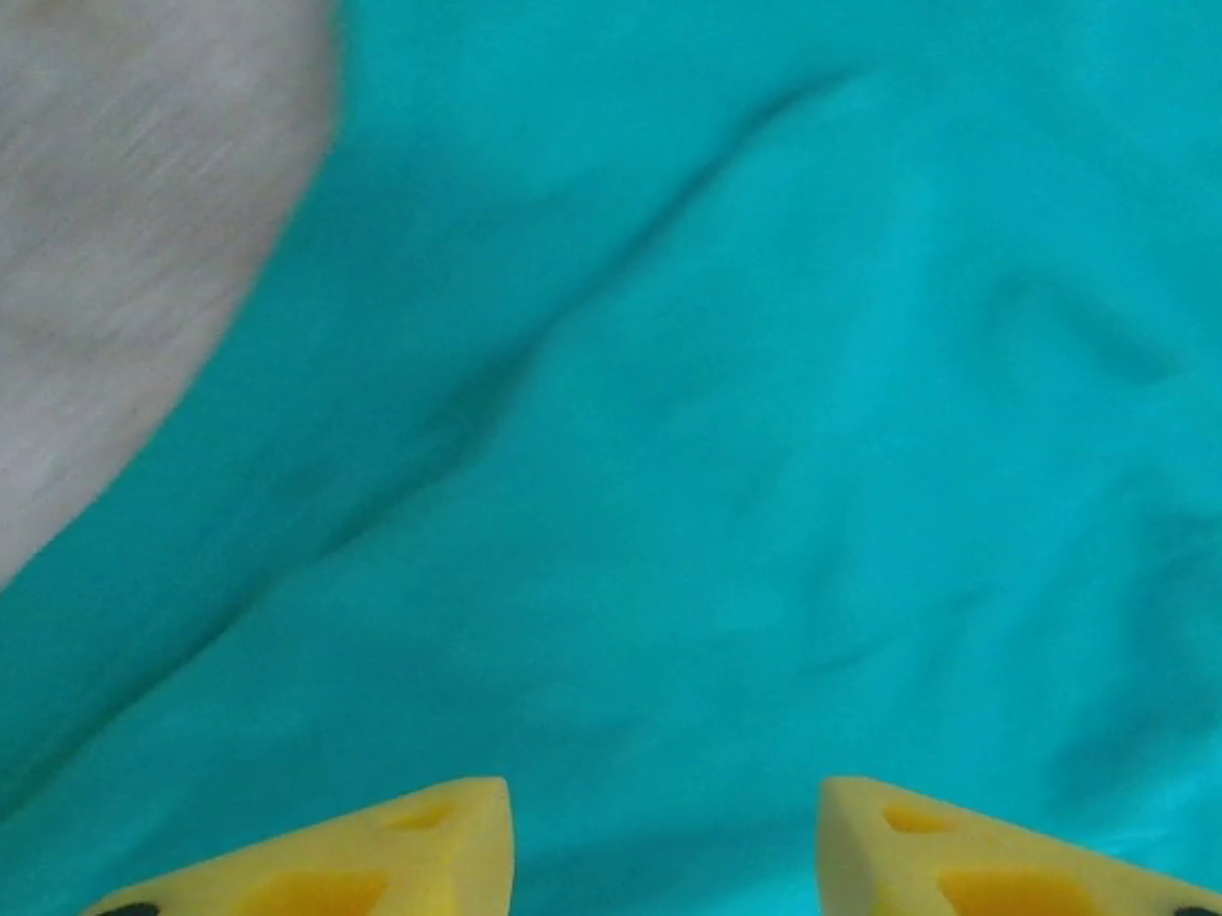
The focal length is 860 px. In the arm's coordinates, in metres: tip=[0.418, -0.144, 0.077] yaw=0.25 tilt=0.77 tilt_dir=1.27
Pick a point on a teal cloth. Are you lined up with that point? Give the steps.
Teal cloth: pixel (743, 393)
Spot straight below the gripper: (522, 773)
Error right in the picture ≈ 0.041 m
Error up in the picture ≈ 0.069 m
Picture right, in the arm's axes = (cos(yaw), sin(yaw)) = (cos(0.25), sin(0.25)) = (0.969, 0.247)
Picture up, in the arm's axes = (-sin(yaw), cos(yaw)) = (-0.247, 0.969)
Move = error right × picture right + error up × picture up = 0.041 × (0.969, 0.247) + 0.069 × (-0.247, 0.969) = (0.023, 0.077) m
New position = tip + move = (0.418, -0.144) + (0.023, 0.077) = (0.441, -0.067) m
Length of the move = √(0.023² + 0.077²) = 0.080 m
Lined up (within 0.02 m)? 0.080 ≥ 0.02, so no
